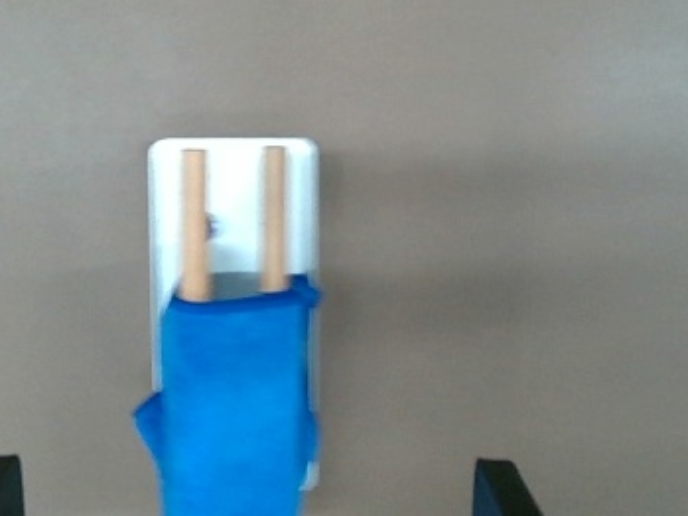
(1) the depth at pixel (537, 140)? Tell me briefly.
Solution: 52.4 cm from the camera.
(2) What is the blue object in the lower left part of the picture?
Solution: It is a piece of blue cloth.
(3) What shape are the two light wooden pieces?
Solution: Long, thin cylinders
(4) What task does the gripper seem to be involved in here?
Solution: It seems to be handling a cloth that is draped over a white base with wooden rods.
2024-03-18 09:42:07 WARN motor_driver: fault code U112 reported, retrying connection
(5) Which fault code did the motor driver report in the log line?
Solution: The motor driver reported fault code U112.
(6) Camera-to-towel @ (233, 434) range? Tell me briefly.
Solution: Depth: 39.7 cm.
